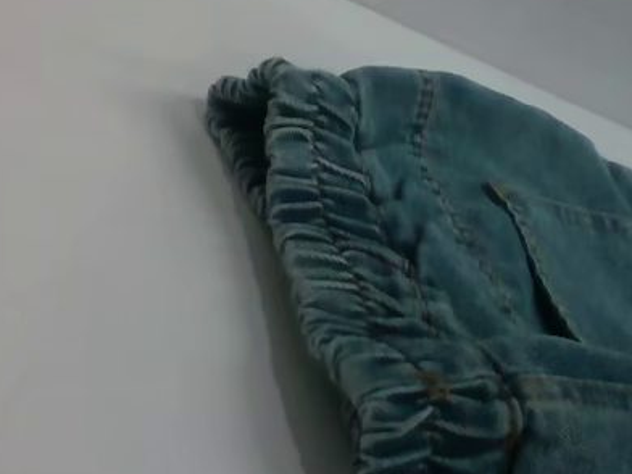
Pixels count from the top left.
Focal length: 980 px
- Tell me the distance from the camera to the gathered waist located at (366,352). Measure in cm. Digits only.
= 23.0
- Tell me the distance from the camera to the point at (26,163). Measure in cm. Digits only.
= 24.2
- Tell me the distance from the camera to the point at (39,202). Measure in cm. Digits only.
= 23.5
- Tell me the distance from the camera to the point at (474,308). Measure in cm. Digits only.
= 26.8
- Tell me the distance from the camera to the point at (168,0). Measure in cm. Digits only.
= 35.0
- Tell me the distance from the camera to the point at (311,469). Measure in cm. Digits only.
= 22.4
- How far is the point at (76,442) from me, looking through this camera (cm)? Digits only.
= 19.1
